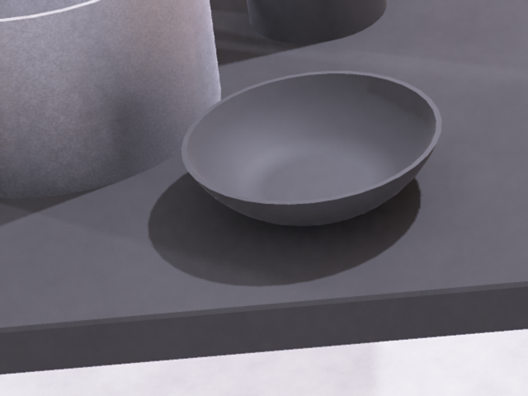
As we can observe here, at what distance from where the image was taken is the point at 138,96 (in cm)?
135.2

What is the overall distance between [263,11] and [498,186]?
0.804 feet

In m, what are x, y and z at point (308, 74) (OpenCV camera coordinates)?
(0.026, -0.071, 1.372)

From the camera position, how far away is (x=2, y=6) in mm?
1507

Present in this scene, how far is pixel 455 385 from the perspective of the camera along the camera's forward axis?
2.283 metres

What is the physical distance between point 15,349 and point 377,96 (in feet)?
0.847

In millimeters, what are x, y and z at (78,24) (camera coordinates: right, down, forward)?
(-102, -95, 1313)

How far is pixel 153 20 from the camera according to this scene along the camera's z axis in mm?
1340

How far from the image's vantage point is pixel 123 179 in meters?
1.371

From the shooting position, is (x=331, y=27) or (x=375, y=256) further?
(x=331, y=27)

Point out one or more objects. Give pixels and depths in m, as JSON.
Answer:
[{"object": "bowl", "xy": [313, 146], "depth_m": 1.364}]

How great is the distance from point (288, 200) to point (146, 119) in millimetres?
102

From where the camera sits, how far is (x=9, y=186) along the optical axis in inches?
53.74

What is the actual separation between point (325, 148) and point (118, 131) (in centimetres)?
11.8

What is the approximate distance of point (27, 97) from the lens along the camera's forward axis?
4.366 feet

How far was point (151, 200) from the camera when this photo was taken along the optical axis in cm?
134.8

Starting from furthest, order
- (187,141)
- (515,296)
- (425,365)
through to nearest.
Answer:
(425,365) > (187,141) > (515,296)

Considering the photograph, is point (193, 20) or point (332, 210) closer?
point (332, 210)
